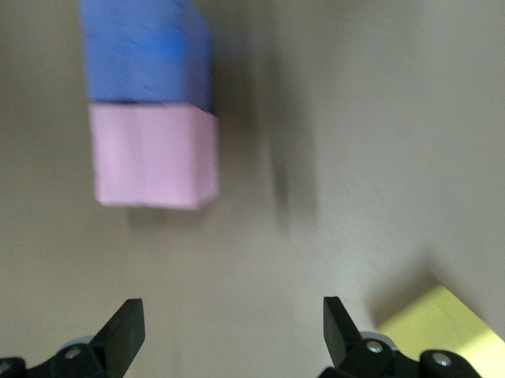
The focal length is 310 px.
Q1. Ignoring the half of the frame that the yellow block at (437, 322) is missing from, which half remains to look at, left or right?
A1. right

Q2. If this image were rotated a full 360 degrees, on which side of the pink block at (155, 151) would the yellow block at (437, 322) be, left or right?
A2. right

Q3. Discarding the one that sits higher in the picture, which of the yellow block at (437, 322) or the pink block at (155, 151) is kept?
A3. the yellow block

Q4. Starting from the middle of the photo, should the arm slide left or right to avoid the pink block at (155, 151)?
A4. right

